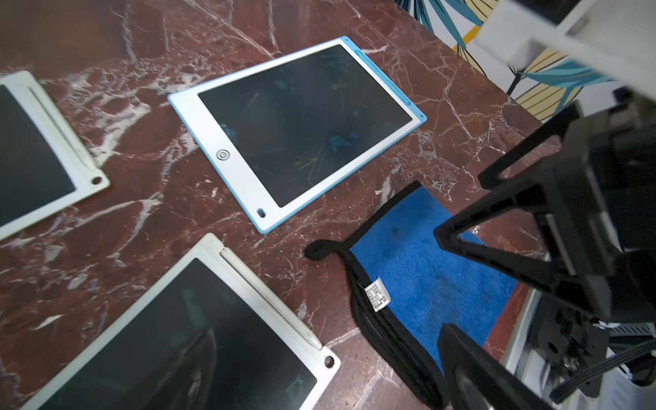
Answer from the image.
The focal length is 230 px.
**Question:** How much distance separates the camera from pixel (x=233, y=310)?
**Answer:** 19.2 centimetres

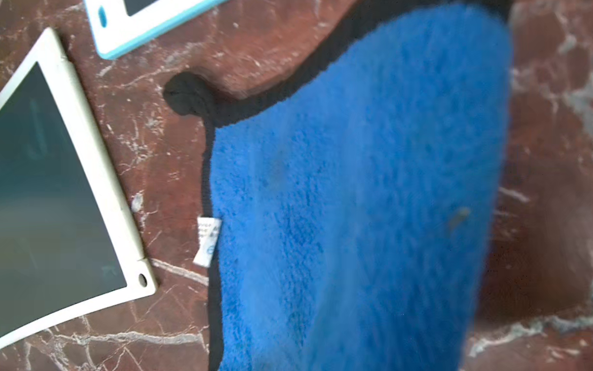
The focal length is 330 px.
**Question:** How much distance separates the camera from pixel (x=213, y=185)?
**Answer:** 16.4 centimetres

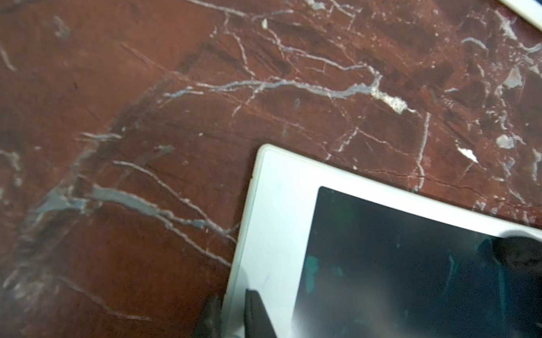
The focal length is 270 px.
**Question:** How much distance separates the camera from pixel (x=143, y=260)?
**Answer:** 8.7 centimetres

